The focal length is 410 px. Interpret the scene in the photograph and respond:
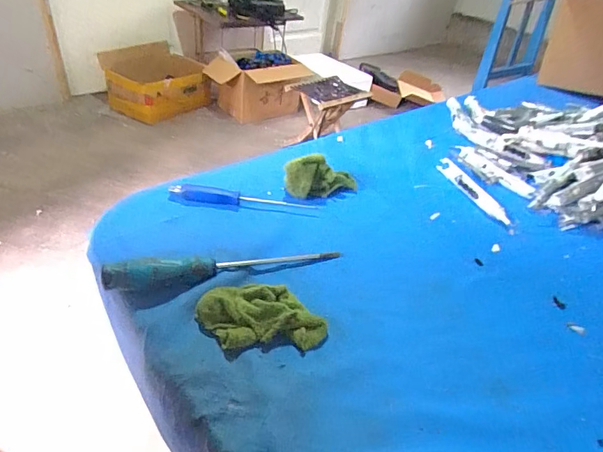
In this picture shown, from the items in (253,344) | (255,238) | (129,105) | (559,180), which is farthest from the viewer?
(129,105)

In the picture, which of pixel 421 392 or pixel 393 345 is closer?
pixel 421 392

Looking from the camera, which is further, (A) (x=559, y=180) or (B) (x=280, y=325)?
(A) (x=559, y=180)

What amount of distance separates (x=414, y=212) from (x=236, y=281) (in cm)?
28.2

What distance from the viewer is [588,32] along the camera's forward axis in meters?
1.130

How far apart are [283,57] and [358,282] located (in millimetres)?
2096

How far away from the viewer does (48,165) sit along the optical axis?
5.613ft

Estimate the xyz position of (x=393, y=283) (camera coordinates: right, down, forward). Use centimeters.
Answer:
(10.3, 6.4, 46.2)

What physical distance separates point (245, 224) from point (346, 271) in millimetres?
140

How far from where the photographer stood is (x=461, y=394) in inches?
14.18

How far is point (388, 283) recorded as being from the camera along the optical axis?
46.1 cm

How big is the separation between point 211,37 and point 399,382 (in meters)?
2.390

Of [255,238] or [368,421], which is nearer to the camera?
[368,421]

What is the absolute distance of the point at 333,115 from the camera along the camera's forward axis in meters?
1.893

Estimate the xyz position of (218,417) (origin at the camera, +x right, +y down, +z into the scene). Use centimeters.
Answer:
(-6.5, 15.0, 32.4)

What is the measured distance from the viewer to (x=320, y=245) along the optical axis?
1.624 ft

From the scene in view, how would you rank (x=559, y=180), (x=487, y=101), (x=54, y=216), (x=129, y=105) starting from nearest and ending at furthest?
(x=559, y=180) < (x=487, y=101) < (x=54, y=216) < (x=129, y=105)

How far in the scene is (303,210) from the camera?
552 mm

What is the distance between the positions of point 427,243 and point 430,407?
22.5 centimetres

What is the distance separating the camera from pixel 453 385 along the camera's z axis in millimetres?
368

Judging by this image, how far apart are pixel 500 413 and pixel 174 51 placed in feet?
8.672

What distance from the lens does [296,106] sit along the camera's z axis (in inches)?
83.53

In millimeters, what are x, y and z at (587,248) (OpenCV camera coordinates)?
(388, 31, 558)
